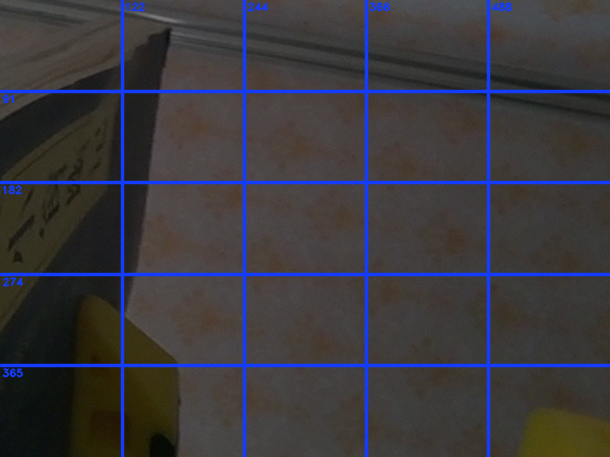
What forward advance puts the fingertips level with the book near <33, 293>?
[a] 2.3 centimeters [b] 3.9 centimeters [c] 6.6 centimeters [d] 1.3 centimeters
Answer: [b]
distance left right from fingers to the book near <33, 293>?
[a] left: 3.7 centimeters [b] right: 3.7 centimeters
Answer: [a]
